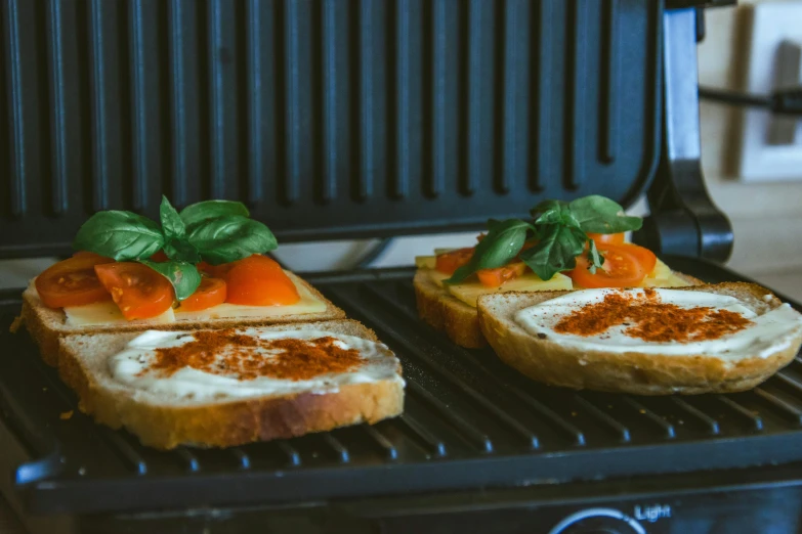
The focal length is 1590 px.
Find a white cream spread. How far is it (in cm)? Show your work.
Pixel: (236, 387)
Opposite edges: (109, 370), (399, 366)
Size in the image = sqrt((399 - 109)^2 + (370 - 366)^2) = 290 px
Real size: about 9.4 cm
Distance = focal length * real size / size in the image = 1590 * 9.4 / 290 = 51.5 cm
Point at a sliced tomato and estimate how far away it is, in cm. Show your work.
Pixel: (136, 288)
Opposite edges: (95, 266), (169, 307)
Size in the image = sqrt((169 - 95)^2 + (307 - 266)^2) = 85 px
Real size: about 3.1 cm
Distance = focal length * real size / size in the image = 1590 * 3.1 / 85 = 58.0 cm
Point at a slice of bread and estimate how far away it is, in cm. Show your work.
Pixel: (221, 412)
Opposite edges: (61, 379), (403, 403)
Size in the image = sqrt((403 - 61)^2 + (403 - 379)^2) = 343 px
Real size: about 10.8 cm
Distance = focal length * real size / size in the image = 1590 * 10.8 / 343 = 50.1 cm
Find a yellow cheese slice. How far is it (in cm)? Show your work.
Pixel: (207, 314)
Opposite edges: (68, 318), (324, 304)
Size in the image = sqrt((324 - 68)^2 + (318 - 304)^2) = 256 px
Real size: about 9.6 cm
Distance = focal length * real size / size in the image = 1590 * 9.6 / 256 = 59.6 cm
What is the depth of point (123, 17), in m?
0.66
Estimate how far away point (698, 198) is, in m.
0.72
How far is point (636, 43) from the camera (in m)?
0.72
